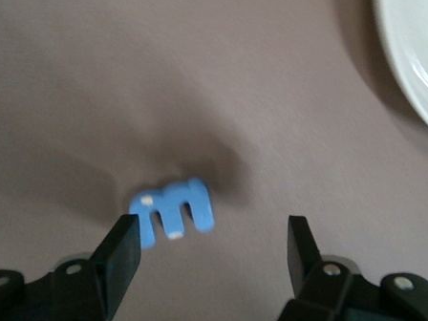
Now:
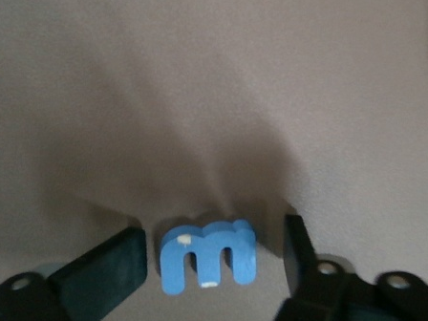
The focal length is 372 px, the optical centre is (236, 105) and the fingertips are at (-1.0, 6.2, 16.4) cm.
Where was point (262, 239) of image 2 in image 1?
[215, 192]
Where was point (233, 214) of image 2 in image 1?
[184, 173]
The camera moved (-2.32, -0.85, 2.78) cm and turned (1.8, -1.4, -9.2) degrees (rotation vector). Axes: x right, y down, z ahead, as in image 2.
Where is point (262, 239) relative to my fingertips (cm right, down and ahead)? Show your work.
Same point in image 1: (215, 192)
Lens distortion: small
Corrected for the turn = (215, 192) rotated by (-1.8, 1.4, 9.2) degrees = (209, 200)
Shift in x = 209 - 262 = -53 px
Pixels from centre = 209 - 236 = -27 px
Depth = (focal length * move right - pixels from centre * move ahead) / shift = (372 * (-2.32) - (-27) * 2.78) / (-53) = (-863.04 - (-75.06)) / (-53) = -787.98 / (-53) = 14.9 cm
Right of the camera = (x - centre x) * depth / focal length = (262 - 236) * 14.9 / 372 = 1.0 cm
Down from the camera = (y - centre y) * depth / focal length = (239 - 105) * 14.9 / 372 = 5.4 cm
Offset = (right, down, depth) - fingertips = (1.0, 5.4, 14.9) - (-1.0, 6.2, 16.4) = (2.0, -0.8, -1.5) cm
Between the fingers? maybe
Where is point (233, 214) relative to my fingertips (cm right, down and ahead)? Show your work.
Same point in image 1: (184, 173)
Lens distortion: small
Corrected for the turn = (184, 173) rotated by (-1.8, 1.4, 9.2) degrees = (182, 176)
Shift in x = 182 - 233 = -51 px
Pixels from centre = 182 - 236 = -54 px
Depth = (focal length * move right - pixels from centre * move ahead) / shift = (372 * (-2.32) - (-54) * 2.78) / (-51) = (-863.04 - (-150.12)) / (-51) = -712.92 / (-51) = 14.0 cm
Right of the camera = (x - centre x) * depth / focal length = (233 - 236) * 14.0 / 372 = -0.1 cm
Down from the camera = (y - centre y) * depth / focal length = (214 - 105) * 14.0 / 372 = 4.1 cm
Offset = (right, down, depth) - fingertips = (-0.1, 4.1, 14.0) - (-1.0, 6.2, 16.4) = (0.9, -2.1, -2.4) cm
Between the fingers? no
